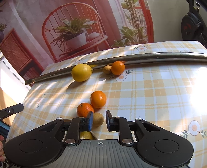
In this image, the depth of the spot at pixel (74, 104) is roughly 9.7 inches.
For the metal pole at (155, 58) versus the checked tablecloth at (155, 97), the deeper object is the metal pole.
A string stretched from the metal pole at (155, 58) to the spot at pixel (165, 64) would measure 1.4 inches.
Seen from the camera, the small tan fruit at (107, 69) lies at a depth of 10.2 inches.
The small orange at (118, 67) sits 9.4 inches from the camera.
